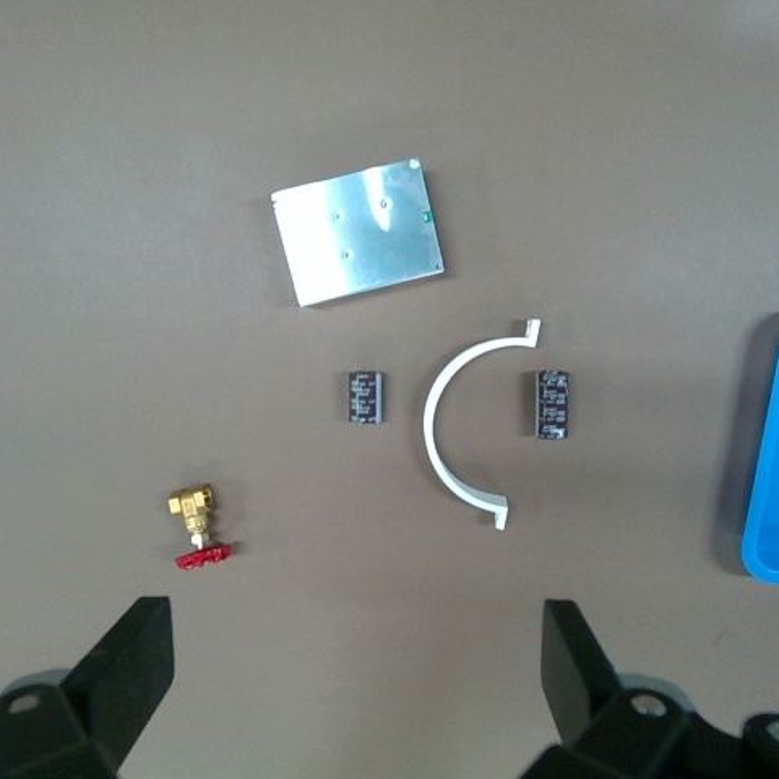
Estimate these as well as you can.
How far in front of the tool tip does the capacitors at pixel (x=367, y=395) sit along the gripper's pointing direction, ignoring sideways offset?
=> approx. 41.2 cm
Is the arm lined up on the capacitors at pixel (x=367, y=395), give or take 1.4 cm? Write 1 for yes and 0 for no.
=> 0
